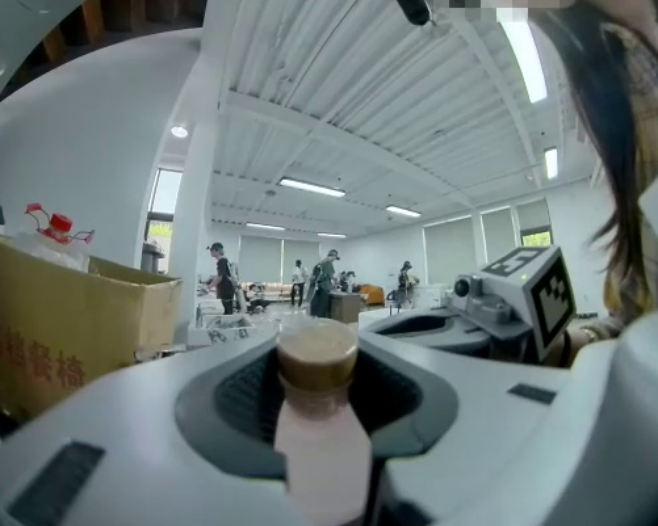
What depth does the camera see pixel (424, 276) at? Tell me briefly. Roughly 4.80 metres from the viewpoint.
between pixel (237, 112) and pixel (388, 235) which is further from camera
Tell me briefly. pixel (388, 235)
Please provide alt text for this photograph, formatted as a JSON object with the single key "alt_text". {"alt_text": "Wide-angle view from a gripper holding a capped bottle in a large white room, with several people in the background."}
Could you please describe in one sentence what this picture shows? The picture shows a fisheye view of a spacious white room with fluorescent ceiling lights, where a bottle stands upright in the gripper in the foreground, a cardboard box is on the left, and several people are working in the background.
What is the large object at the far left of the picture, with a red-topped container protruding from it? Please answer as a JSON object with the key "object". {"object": "cardboard box"}
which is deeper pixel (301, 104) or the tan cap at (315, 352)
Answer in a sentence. That would be pixel (301, 104).
